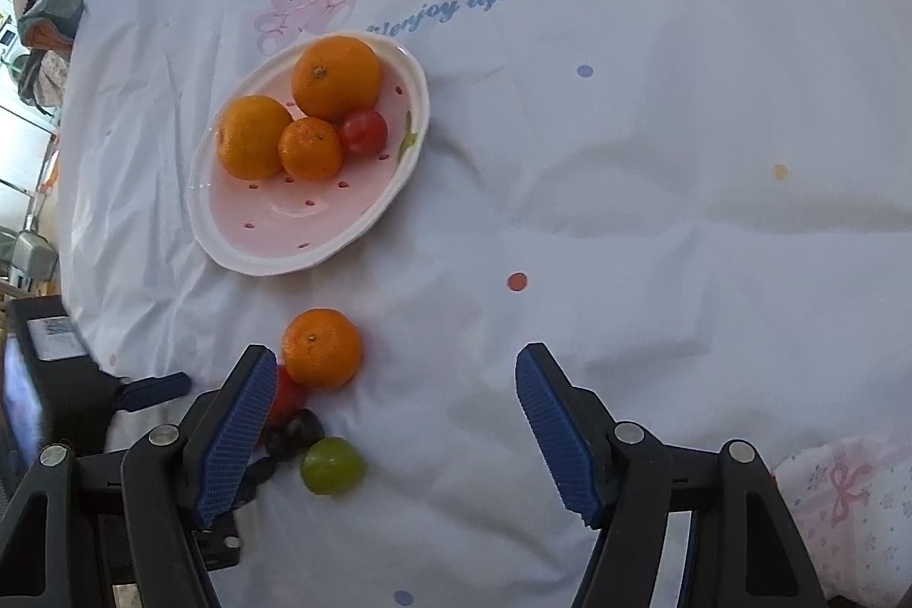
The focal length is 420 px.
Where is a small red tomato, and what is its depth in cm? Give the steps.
Pixel: (365, 129)
Edges: (340, 132), (387, 132)
Span in pixels = 387 - 340 = 47 px
Actual span ≈ 3.0 cm
Depth = focal length * actual span / span in pixels = 420 * 3.0 / 47 = 26.8 cm
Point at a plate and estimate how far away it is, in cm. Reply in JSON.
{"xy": [282, 224], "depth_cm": 28.5}
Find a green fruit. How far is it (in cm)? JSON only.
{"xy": [331, 467], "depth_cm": 18.4}
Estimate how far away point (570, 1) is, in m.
0.238
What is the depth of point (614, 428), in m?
0.075
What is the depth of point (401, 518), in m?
0.175
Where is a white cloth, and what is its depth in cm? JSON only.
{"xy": [618, 117], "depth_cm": 20.2}
